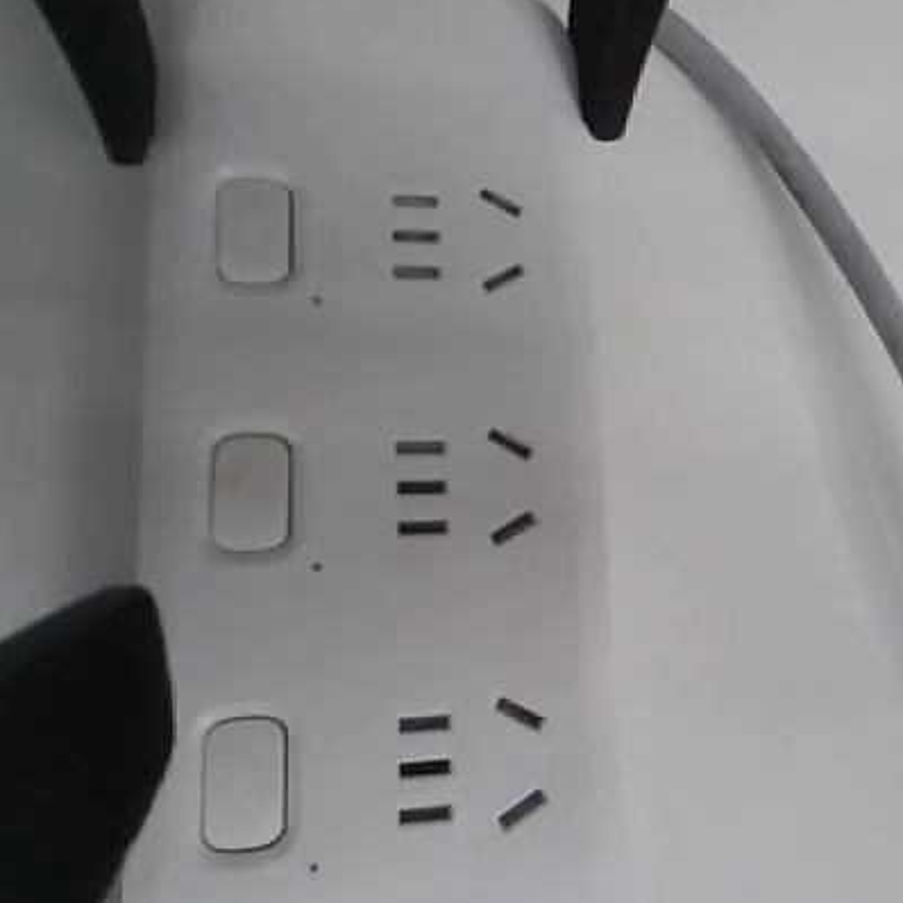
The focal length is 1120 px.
Distance from the jaw tips to the power strip at column 352, row 600 along the approach axis? No need to be exact.
5 cm
Where does the power strip at column 352, row 600 sit, left or right, with respect to the gripper?
left
